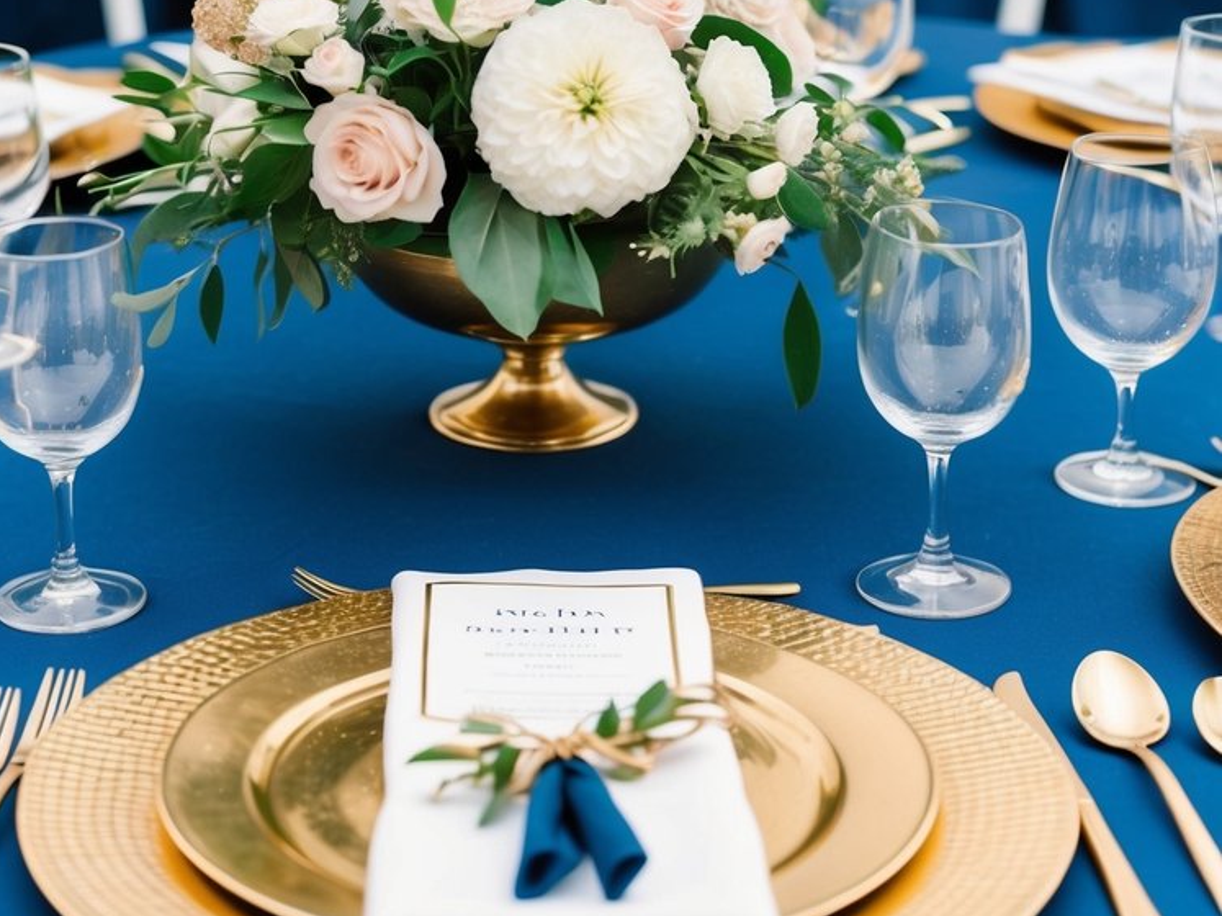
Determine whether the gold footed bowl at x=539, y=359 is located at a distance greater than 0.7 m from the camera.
yes
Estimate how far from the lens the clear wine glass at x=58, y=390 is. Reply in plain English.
Maybe 1.40 m.
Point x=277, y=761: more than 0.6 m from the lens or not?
yes
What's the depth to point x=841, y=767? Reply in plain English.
Looks like 1.29 m.
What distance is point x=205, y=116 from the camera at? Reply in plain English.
1.53 m from the camera.
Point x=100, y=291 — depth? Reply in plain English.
Close to 1.39 m.
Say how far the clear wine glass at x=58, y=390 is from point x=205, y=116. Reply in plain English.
Somewhere around 0.17 m.
